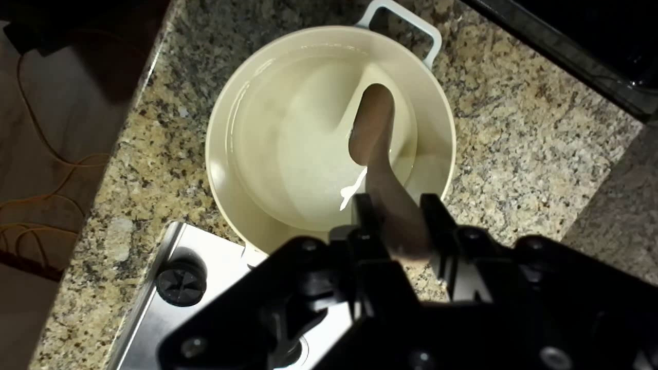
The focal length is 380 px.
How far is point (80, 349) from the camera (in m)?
0.519
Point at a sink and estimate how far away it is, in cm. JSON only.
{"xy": [219, 257], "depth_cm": 66.7}
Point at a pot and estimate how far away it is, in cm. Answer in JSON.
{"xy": [437, 134], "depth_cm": 40.8}
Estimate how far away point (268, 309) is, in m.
0.096
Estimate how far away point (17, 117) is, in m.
1.212
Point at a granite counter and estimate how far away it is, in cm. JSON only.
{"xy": [169, 169], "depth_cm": 46.1}
